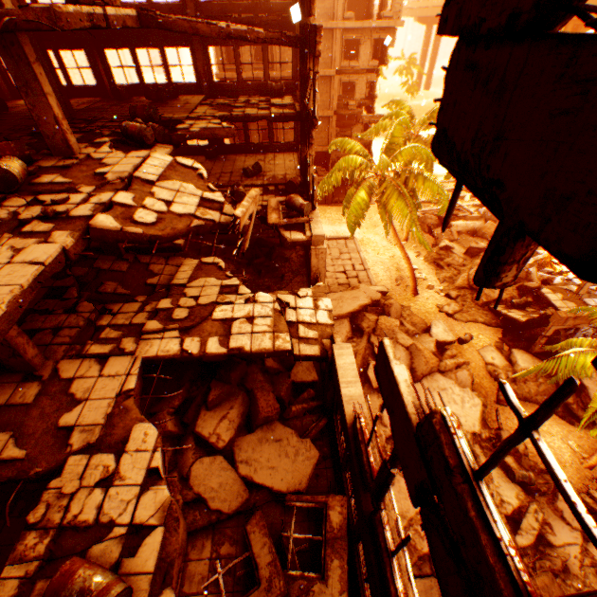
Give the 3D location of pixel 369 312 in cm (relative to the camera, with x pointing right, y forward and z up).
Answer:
(443, 1904, -87)

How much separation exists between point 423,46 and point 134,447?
9739 cm

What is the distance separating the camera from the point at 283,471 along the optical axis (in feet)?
25.3

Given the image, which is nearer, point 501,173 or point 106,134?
point 501,173

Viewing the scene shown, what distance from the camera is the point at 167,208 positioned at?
22.2 feet

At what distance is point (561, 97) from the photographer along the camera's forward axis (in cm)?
117

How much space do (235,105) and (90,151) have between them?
24.9 ft

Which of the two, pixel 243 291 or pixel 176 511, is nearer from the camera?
pixel 176 511

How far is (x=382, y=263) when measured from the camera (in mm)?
25782

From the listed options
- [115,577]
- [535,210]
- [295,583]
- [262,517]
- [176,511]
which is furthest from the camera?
[262,517]

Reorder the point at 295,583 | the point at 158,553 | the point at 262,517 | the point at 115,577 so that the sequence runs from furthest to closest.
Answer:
the point at 262,517, the point at 295,583, the point at 158,553, the point at 115,577

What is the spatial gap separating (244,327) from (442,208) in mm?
16094

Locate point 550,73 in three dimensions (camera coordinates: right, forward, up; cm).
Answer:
(101, 121, 90)

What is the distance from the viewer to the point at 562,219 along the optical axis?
3.91 feet

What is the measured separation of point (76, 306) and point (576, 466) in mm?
21581

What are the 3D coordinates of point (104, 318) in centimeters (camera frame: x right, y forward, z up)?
(-532, 834, -56)

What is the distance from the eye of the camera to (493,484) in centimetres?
1234

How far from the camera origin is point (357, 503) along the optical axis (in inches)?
202

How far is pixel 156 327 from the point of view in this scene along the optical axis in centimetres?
780

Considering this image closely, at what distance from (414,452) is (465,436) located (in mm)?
678

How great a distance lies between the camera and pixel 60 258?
5096 millimetres

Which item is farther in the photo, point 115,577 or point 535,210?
point 115,577

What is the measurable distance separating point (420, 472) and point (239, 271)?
38.3ft
